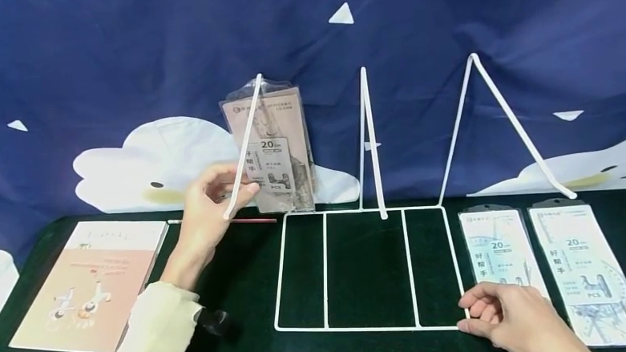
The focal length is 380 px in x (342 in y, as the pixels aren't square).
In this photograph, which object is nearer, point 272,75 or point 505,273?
point 272,75

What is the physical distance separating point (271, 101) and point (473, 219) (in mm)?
375

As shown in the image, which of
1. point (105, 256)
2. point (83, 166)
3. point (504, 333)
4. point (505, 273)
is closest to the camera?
point (504, 333)

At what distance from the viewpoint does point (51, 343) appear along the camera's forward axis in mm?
534

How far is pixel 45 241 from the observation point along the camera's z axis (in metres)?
0.690

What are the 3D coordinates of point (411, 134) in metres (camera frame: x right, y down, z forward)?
(0.129, -0.060, 0.506)

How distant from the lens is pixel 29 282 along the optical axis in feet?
2.074

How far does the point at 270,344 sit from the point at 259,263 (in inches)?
5.39

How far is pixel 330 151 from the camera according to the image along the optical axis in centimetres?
53.9

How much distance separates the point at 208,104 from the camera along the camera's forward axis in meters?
0.462

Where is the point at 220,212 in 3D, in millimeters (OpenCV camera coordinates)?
(-117, 52, 481)

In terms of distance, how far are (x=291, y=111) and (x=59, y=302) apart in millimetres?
501

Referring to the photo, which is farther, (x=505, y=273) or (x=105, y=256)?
(x=105, y=256)

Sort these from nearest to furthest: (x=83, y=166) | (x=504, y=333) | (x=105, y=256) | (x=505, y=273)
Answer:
(x=504, y=333)
(x=505, y=273)
(x=83, y=166)
(x=105, y=256)

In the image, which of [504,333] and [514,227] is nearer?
[504,333]

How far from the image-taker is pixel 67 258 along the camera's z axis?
64.5 cm

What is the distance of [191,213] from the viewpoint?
477 mm

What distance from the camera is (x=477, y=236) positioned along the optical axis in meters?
0.565

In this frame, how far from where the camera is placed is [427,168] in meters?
0.555

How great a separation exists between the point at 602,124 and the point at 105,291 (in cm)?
70.9

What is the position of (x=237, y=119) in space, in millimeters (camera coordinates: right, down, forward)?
(-86, -71, 444)

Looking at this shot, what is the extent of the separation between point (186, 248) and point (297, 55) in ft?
0.907

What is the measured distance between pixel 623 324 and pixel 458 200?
0.889ft
